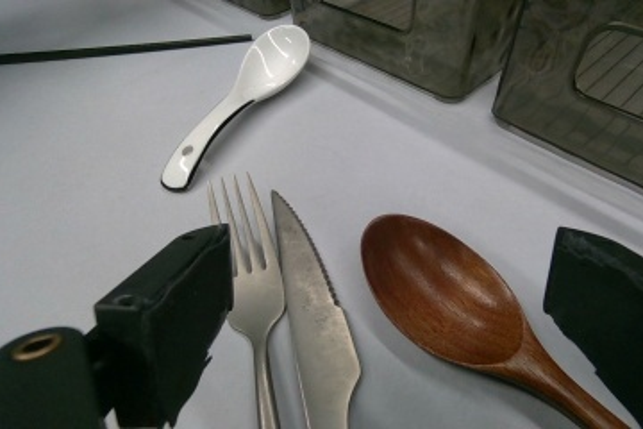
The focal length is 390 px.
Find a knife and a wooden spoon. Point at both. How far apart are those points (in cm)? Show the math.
Knife: pixel (317, 302), depth ≈ 14.5 cm
Wooden spoon: pixel (445, 295), depth ≈ 13.3 cm
Offset across the image ≈ 4.5 cm
Depth offset = 14.5 - 13.3 = 1.2 cm
Total distance = √(offset across the image² + depth offset²) = √(4.5² + 1.2²) = 4.7 cm
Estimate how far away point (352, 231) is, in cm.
16.8
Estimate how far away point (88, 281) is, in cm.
15.9
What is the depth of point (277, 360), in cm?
13.2
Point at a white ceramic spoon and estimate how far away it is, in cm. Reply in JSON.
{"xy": [240, 81], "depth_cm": 23.4}
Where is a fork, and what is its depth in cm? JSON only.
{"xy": [256, 286], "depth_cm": 15.1}
